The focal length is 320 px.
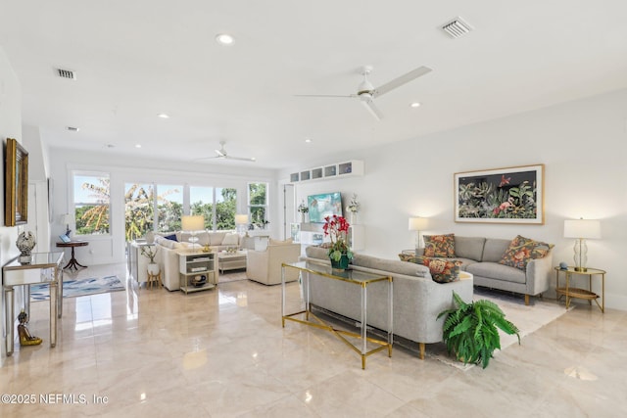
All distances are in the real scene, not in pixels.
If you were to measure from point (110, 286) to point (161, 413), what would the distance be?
4.27m

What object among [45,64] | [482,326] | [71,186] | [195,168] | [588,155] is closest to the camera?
[482,326]

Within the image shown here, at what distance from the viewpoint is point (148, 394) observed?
224cm

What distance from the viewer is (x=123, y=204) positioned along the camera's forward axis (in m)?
8.13

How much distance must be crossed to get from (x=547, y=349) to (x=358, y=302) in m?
1.77

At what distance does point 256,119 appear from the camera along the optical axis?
5.08 metres

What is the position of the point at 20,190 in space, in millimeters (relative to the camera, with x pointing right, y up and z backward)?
(-3077, 195, -3324)

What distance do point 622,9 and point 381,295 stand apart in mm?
2920

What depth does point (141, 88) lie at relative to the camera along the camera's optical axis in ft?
12.3

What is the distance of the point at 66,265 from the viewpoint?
23.8 feet

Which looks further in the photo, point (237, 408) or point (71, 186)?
point (71, 186)

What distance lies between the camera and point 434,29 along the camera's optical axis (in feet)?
8.59

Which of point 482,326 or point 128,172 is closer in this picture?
point 482,326

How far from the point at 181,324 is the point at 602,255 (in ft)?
17.8

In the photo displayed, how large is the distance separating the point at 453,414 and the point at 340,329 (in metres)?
1.54

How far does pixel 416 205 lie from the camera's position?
640cm

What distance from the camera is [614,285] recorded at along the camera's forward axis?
13.5ft

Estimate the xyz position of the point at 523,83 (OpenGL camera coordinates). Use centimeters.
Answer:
(248, 148, -374)

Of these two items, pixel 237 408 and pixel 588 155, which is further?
pixel 588 155

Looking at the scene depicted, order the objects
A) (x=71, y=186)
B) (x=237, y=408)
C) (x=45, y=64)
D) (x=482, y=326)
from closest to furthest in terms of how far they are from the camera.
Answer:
(x=237, y=408) → (x=482, y=326) → (x=45, y=64) → (x=71, y=186)

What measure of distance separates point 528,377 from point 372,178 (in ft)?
17.3

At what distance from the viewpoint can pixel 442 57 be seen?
121 inches

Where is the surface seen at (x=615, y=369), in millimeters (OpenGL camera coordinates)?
(2452, -1304, -2572)
